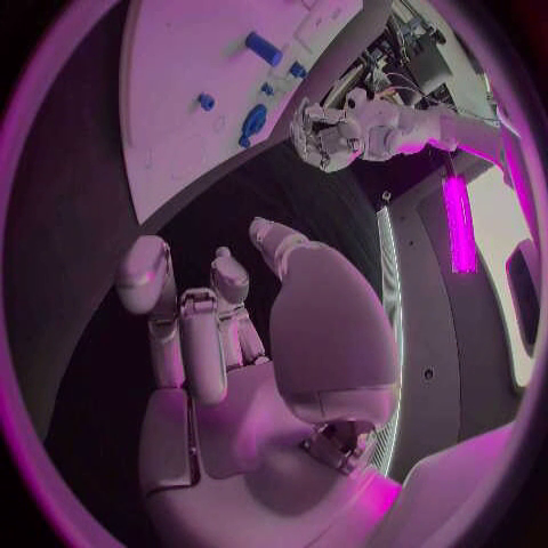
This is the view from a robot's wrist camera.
Input: Find the depth of the surface at column 142, row 206. [cm]
Output: 16
Input: Find the depth of the surface at column 156, row 128. [cm]
Output: 11
Input: Find the depth of the surface at column 138, row 214. [cm]
Output: 16
Input: Find the depth of the surface at column 225, row 126. [cm]
Output: 20
Input: Find the depth of the surface at column 155, row 191. [cm]
Output: 17
Input: Find the depth of the surface at column 393, row 201. [cm]
Output: 207
Input: Next, the distance between the surface at column 393, row 201 and the surface at column 138, row 214. [cm]
Output: 318
Input: what is distance of the surface at column 203, row 133 to the camera
[cm]
Output: 18
